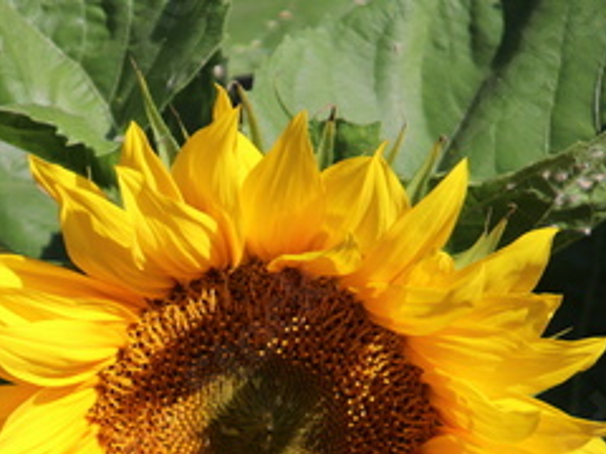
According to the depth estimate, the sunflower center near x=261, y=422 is 875 millimetres from the camera.
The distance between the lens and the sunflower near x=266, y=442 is 879 millimetres.
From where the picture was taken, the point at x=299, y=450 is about 881 millimetres away.
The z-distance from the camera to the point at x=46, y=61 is 834 millimetres.
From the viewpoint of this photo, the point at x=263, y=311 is 842 millimetres away.
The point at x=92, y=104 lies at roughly 834 millimetres from the camera.
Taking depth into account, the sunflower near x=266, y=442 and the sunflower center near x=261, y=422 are 8 millimetres apart.
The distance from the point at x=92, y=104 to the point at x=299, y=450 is 136 millimetres.
